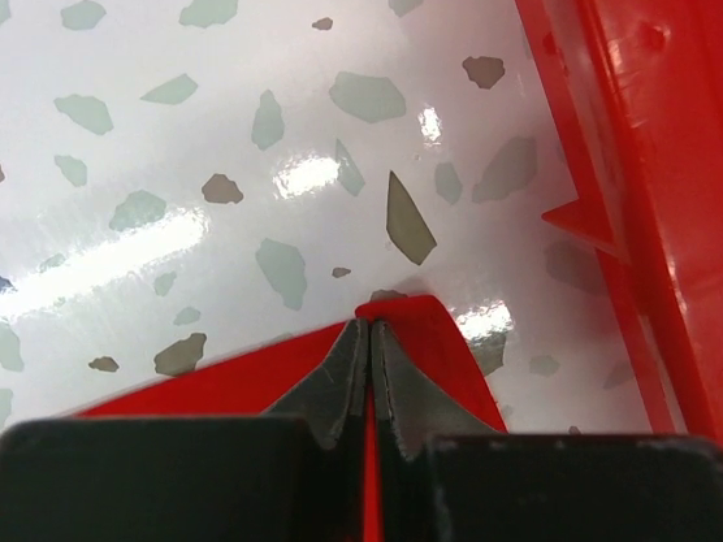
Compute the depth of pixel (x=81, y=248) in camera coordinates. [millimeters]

Roughly 148 mm.

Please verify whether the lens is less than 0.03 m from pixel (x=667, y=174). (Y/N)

N

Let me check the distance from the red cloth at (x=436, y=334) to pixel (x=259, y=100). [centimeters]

roughly 8.3 cm

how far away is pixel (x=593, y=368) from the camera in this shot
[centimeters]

I'd estimate 15.5 cm.

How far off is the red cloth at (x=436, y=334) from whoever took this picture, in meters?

Around 0.151 m.

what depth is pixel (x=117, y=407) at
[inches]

6.3 in or so.

